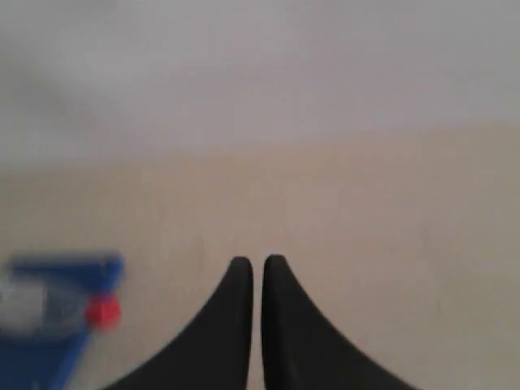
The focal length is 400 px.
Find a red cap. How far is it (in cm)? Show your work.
Pixel: (103, 310)
Endpoints: (101, 295), (104, 328)
Apparent span = √((104 - 101)² + (328 - 295)²) = 33 px
True span ≈ 3.7 cm
Distance = focal length · true span / apparent span = 400 · 3.7 / 33 = 44.8 cm
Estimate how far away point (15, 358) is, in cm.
42.2
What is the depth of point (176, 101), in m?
0.598
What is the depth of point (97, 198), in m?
0.662
